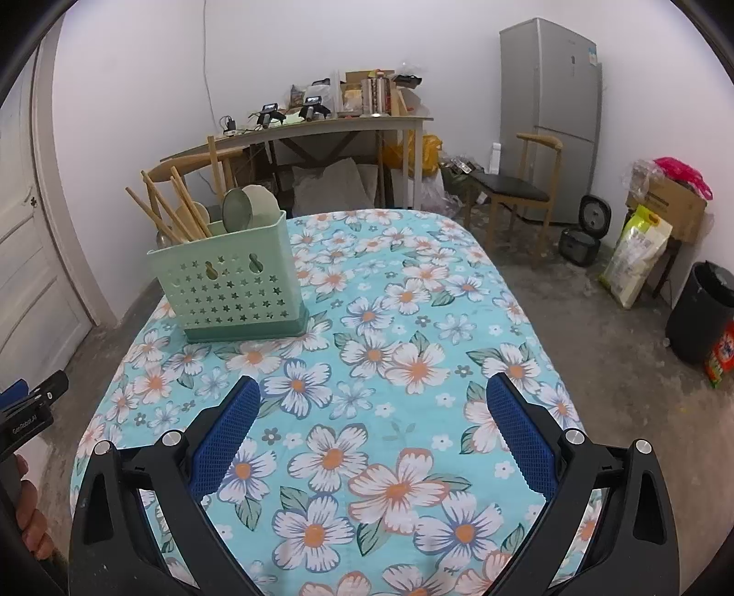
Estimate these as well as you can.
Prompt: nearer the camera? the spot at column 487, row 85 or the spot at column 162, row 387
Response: The spot at column 162, row 387 is closer.

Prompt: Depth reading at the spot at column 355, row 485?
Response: Around 189 millimetres.

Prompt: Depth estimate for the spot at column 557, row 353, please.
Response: I'd estimate 890 millimetres.

